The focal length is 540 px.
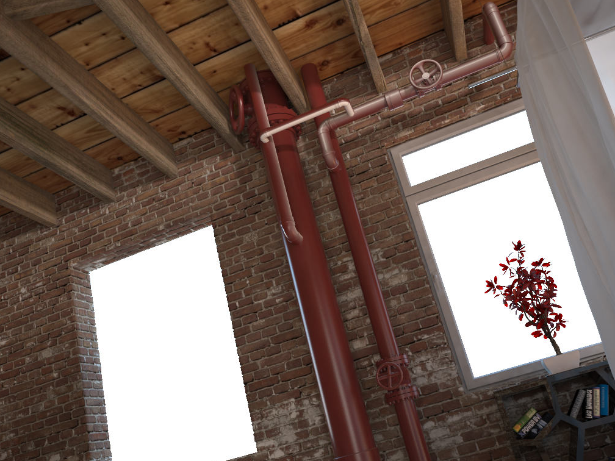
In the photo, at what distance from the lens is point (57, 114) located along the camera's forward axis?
3934mm

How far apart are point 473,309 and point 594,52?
1.71 m

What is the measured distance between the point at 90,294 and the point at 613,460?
13.1 ft

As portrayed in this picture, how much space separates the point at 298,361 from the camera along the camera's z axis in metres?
3.59

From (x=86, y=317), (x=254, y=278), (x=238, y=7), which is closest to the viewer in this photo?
(x=238, y=7)

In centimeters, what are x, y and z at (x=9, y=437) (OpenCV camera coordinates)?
(-230, 160, 417)

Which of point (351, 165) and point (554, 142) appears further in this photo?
point (351, 165)

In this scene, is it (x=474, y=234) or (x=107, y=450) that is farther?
(x=107, y=450)

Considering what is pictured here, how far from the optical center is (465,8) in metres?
3.85

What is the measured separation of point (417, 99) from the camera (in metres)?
3.90

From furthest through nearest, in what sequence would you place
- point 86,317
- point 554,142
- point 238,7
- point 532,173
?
1. point 86,317
2. point 532,173
3. point 238,7
4. point 554,142

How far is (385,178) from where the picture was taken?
12.4 feet

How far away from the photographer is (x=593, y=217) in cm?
178

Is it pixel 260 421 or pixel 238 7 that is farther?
pixel 260 421

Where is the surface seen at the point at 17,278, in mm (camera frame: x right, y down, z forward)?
(-2414, 412, 4613)

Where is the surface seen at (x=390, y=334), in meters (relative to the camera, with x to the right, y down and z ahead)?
(0.50, 0.63, 3.21)

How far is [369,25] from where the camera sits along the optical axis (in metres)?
3.80

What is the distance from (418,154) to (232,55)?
4.76 ft

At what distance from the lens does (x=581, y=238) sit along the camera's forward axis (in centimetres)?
185

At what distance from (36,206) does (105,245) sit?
65 centimetres

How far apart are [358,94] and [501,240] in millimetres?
1513

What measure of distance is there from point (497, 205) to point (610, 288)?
1847 millimetres

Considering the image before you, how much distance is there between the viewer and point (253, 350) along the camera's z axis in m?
3.72
